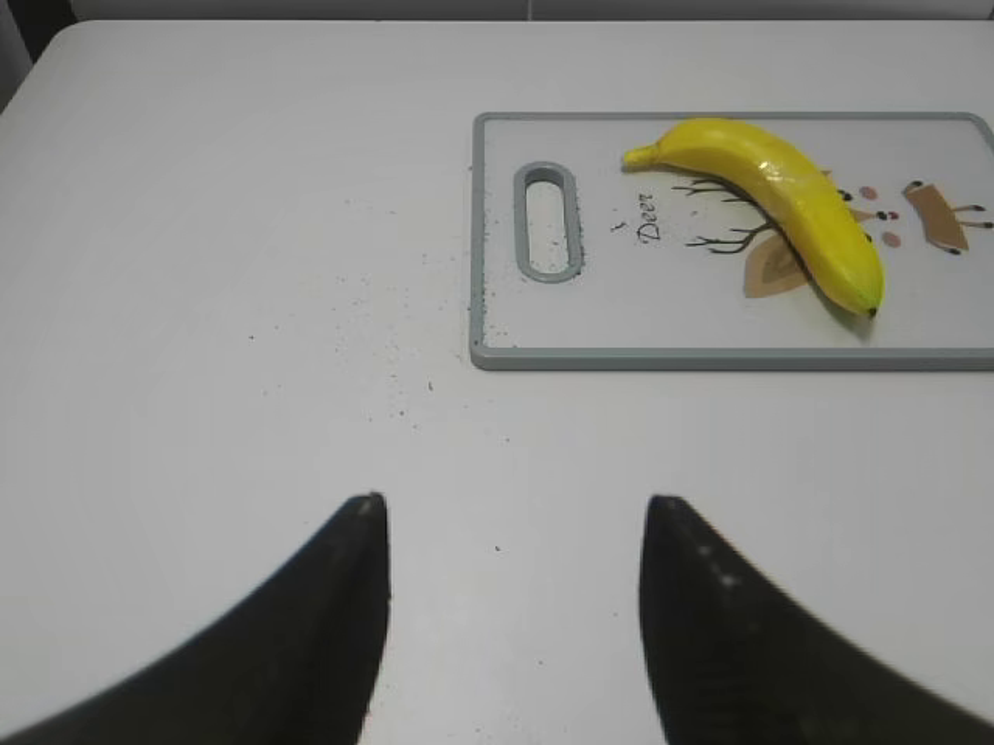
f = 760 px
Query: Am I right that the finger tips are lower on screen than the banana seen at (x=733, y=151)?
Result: yes
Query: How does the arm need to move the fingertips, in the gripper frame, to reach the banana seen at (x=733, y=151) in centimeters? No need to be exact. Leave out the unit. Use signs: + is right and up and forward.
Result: (14, 2, 39)
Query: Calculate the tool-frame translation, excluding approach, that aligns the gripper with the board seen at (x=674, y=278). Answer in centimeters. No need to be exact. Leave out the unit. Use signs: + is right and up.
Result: (10, -4)
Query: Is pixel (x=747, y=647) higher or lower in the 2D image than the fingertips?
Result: lower
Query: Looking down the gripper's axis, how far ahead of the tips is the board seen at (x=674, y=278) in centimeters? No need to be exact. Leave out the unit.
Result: 33
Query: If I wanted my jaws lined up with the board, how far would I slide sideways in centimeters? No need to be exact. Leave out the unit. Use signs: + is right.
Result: 10
